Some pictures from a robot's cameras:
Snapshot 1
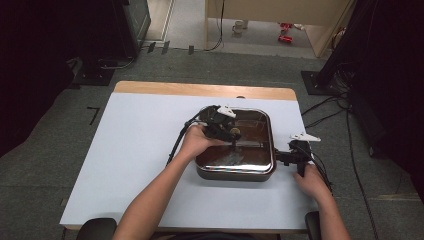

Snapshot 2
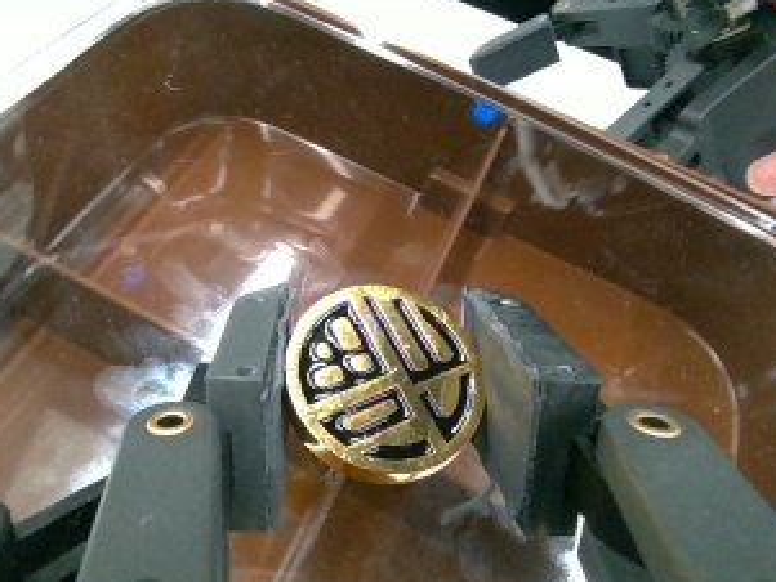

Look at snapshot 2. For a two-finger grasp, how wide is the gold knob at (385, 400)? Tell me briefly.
Measured across, the gold knob at (385, 400) comes to 1.2 in.
